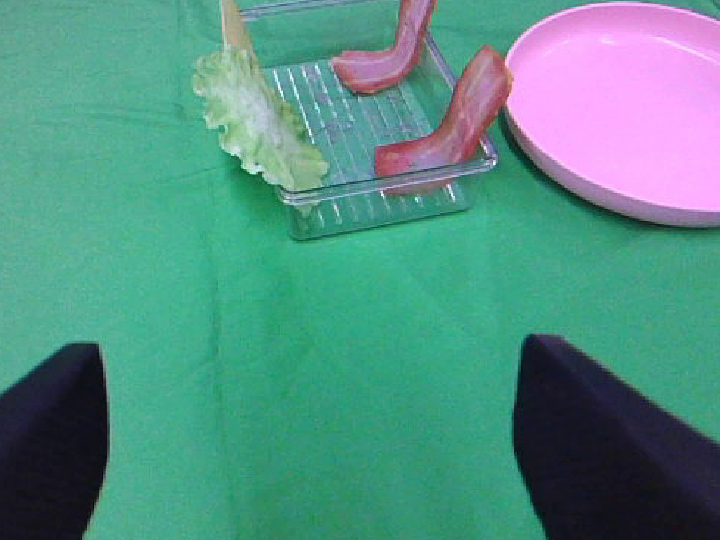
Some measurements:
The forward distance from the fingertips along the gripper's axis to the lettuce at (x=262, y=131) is 31.6 centimetres.
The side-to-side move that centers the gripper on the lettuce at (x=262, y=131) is 2.2 centimetres to the left.
